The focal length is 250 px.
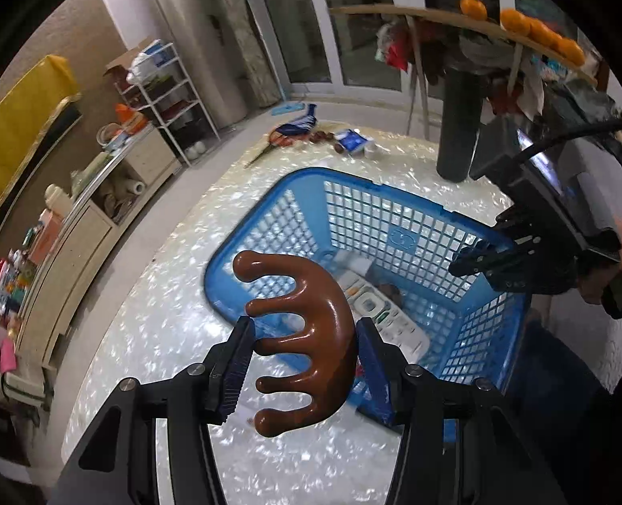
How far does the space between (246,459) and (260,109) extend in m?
2.142

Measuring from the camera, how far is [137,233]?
4.182ft

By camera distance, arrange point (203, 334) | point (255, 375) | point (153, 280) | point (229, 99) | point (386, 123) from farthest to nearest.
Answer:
point (229, 99), point (386, 123), point (153, 280), point (203, 334), point (255, 375)

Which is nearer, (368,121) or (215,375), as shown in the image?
(215,375)

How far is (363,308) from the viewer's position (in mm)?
271

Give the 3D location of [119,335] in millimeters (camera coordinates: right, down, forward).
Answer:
(-392, 168, 372)

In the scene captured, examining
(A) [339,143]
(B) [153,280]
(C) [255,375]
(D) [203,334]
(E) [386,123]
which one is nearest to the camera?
(C) [255,375]

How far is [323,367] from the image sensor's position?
0.370 feet

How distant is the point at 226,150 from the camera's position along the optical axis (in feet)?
4.942

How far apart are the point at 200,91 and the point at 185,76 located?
0.213m

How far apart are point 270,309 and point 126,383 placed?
0.082 m

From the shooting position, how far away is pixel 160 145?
1282 mm

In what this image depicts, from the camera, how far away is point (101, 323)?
98.0 centimetres

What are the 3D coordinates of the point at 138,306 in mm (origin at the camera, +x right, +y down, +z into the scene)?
(-346, 106, 399)

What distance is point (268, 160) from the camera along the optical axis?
1.767ft

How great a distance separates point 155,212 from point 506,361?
1.696m

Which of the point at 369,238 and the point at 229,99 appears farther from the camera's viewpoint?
the point at 229,99

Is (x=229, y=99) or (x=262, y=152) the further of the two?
(x=229, y=99)

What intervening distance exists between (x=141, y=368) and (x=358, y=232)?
0.431 metres

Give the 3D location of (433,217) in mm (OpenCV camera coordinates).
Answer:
(116, -34, 212)

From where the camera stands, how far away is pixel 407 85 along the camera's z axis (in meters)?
1.265

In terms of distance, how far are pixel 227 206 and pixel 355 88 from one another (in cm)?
159.0

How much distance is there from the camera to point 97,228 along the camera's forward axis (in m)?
1.088
